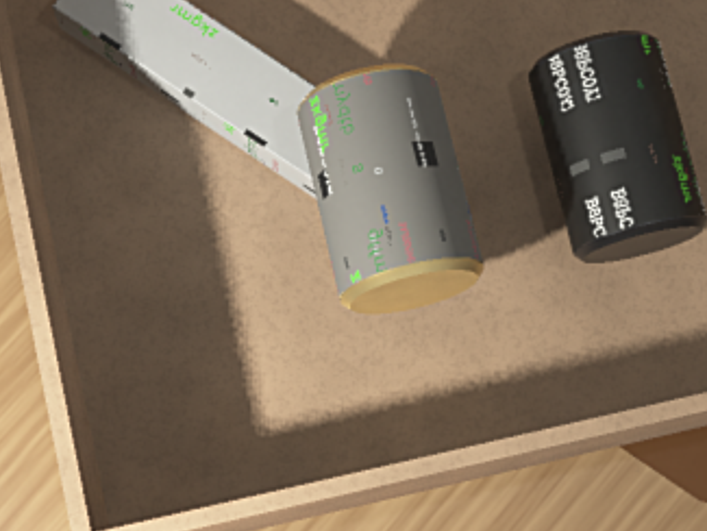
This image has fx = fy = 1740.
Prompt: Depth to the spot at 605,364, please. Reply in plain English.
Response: From where the picture was taken, the spot at 605,364 is about 94.7 cm away.

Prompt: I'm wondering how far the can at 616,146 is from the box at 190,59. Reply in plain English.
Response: Measured in 3D, the distance from the box at 190,59 to the can at 616,146 is 23.2 cm.

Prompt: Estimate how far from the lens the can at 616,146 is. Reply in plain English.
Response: The picture puts the can at 616,146 at a depth of 89.6 cm.

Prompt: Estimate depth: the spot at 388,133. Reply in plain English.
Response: Along the camera's viewing axis, the spot at 388,133 is 85.2 cm out.

